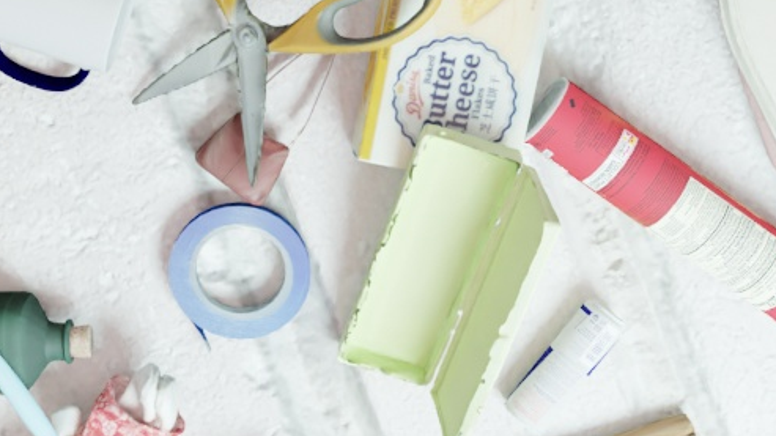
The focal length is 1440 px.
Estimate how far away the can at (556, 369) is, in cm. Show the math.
Edge pixels: (608, 309), (520, 420)
Physical size ≈ 9.4 cm
Apparent size = sqrt((608 - 520)^2 + (420 - 309)^2) = 142 px
Distance from the camera = focal length * physical size / apparent size = 1440 * 9.4 / 142 = 95.3 cm
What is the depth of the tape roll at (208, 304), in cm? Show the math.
Edge pixels: (166, 270), (310, 270)
Physical size ≈ 9.6 cm
Apparent size = 310 - 166 = 144 px
Distance from the camera = focal length * physical size / apparent size = 1440 * 9.6 / 144 = 96.0 cm
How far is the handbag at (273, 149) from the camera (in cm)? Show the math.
Edge pixels: (321, 57), (242, 201)
Physical size ≈ 10.8 cm
Apparent size = sqrt((321 - 242)^2 + (201 - 57)^2) = 164 px
Distance from the camera = focal length * physical size / apparent size = 1440 * 10.8 / 164 = 94.8 cm
